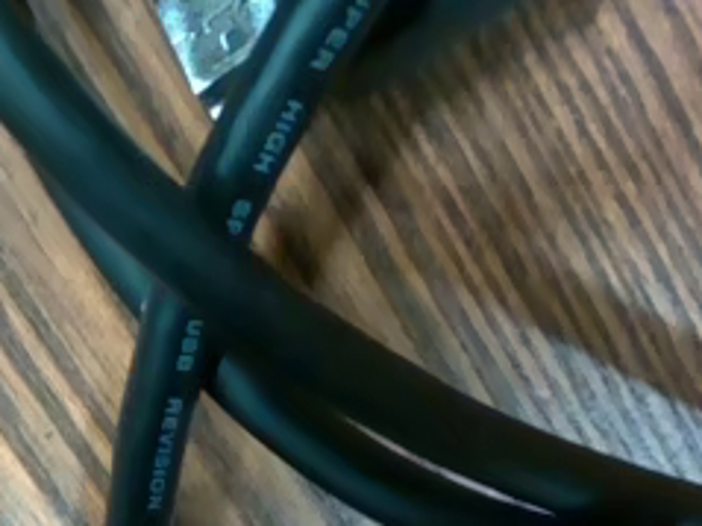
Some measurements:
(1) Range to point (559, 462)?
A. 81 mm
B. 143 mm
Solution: A
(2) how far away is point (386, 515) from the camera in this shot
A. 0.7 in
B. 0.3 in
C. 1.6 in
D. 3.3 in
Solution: D
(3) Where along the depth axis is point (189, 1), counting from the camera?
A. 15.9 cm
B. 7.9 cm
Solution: B
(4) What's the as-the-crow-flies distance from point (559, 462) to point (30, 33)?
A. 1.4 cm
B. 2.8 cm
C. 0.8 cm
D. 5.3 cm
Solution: D
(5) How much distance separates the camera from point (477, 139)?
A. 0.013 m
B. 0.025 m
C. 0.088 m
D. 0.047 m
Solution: C
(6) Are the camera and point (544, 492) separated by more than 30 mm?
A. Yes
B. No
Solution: A
